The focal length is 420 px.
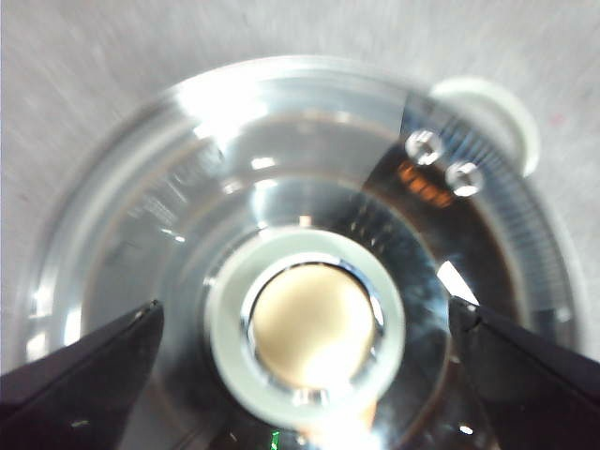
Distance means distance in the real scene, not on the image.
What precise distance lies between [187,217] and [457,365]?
0.611 feet

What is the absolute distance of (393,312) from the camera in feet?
0.524

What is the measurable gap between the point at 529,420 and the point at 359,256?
0.077m

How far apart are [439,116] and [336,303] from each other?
4.71 inches

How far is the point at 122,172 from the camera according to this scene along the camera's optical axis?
199 millimetres

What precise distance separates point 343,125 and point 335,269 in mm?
105

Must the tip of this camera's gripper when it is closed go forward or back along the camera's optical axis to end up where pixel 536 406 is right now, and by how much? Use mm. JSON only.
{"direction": "back", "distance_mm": 40}

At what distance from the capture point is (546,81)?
370mm

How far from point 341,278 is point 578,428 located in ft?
0.238

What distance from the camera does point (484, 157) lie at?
205mm

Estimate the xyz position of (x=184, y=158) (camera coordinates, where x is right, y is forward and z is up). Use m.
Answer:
(-0.062, 0.214, 0.033)

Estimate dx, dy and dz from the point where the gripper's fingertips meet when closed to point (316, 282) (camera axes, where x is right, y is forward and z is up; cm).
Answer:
(0.3, 0.4, 0.9)

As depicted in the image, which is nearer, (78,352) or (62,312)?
(78,352)

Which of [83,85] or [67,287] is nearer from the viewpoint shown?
[67,287]

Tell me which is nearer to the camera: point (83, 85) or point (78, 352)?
point (78, 352)

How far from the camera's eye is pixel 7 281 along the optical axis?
1.063ft

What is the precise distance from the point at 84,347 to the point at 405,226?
21.8cm

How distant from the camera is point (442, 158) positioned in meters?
0.212

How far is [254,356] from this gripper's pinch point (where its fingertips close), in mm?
22

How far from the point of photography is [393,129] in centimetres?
21.5

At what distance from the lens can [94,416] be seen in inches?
3.78

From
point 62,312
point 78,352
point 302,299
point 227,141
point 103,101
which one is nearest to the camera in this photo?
point 78,352

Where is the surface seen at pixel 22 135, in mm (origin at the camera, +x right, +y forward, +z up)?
(-230, 347, 73)

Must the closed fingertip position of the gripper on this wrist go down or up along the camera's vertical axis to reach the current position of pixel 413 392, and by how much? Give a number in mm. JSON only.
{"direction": "down", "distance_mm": 81}

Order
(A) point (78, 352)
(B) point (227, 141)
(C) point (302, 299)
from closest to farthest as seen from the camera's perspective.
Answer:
(A) point (78, 352), (C) point (302, 299), (B) point (227, 141)

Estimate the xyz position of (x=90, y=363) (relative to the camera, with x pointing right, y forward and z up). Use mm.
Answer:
(-47, 94, -30)

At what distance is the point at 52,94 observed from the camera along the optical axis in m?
0.354
